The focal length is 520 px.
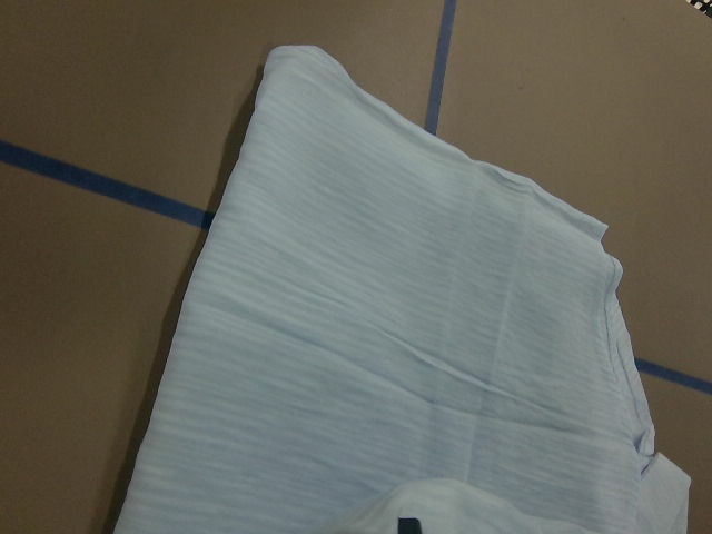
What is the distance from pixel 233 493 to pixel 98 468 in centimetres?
6.3

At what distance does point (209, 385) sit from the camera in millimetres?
261

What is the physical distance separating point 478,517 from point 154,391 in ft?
0.614

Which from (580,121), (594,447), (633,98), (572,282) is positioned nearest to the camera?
(594,447)

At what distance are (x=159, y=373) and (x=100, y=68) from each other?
16.2 centimetres

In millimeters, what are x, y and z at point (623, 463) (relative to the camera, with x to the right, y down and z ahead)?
(190, 137, 366)

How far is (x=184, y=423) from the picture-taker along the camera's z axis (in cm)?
25.2

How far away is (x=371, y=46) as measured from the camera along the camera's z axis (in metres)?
0.353

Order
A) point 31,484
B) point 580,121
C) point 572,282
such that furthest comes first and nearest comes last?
point 580,121, point 572,282, point 31,484

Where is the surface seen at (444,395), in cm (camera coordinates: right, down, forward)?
(5.4, 7.7, 31.7)

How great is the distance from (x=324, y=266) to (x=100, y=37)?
0.172 meters

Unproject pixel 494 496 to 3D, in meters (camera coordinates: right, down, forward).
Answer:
(0.083, 0.136, 0.311)

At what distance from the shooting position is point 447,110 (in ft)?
1.213

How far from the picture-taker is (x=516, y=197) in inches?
14.90

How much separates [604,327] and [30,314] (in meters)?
0.368

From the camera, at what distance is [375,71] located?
35.0cm

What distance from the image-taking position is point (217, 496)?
0.252 metres

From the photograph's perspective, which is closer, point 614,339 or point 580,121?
point 614,339

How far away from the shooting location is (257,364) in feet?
0.899

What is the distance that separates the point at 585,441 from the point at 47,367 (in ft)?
1.086

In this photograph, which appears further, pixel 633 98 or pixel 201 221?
pixel 633 98

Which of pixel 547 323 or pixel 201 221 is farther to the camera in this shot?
pixel 547 323

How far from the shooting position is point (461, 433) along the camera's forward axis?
1.039ft
